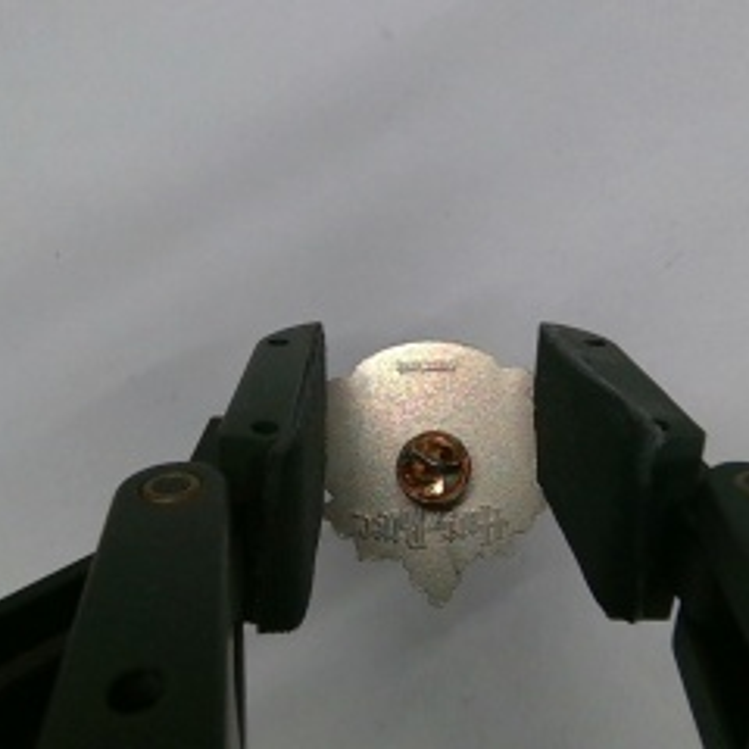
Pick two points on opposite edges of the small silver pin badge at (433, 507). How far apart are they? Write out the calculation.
Real size: about 4.0 cm
Edge pixels: (433, 344), (433, 600)
Size in the image = 600 - 344 = 256 px
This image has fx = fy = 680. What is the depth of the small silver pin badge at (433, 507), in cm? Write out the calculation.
Depth = focal length * real size / size in the image = 680 * 4.0 / 256 = 10.6 cm
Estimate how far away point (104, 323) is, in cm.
14.6
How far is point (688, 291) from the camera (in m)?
0.146
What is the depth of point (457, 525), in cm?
10.4
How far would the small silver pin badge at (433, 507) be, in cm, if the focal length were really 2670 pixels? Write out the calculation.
Depth = focal length * real size / size in the image = 2670 * 4.0 / 256 = 41.7 cm
